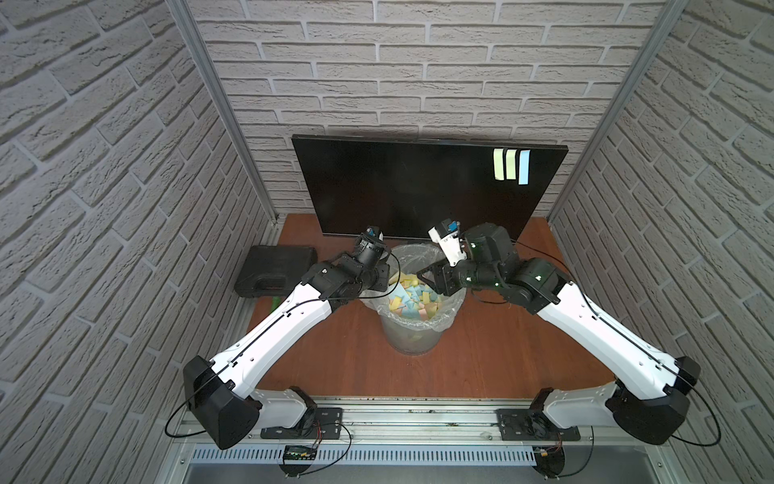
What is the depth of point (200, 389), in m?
0.392
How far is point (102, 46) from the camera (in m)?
0.530
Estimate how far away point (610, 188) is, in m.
0.929
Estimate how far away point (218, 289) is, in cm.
89.4
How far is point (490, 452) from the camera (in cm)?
72.1
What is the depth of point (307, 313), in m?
0.468
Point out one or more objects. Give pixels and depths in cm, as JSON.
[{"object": "blue sticky note", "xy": [524, 154], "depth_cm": 64.7}, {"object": "yellow-green sticky note", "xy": [510, 155], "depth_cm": 65.2}, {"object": "green sticky note", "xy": [498, 153], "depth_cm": 65.0}, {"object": "black plastic tool case", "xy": [263, 274], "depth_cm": 96.0}, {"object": "grey waste bin", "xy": [413, 340], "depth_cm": 77.1}, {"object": "aluminium base rail", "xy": [510, 429], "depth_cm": 74.7}]
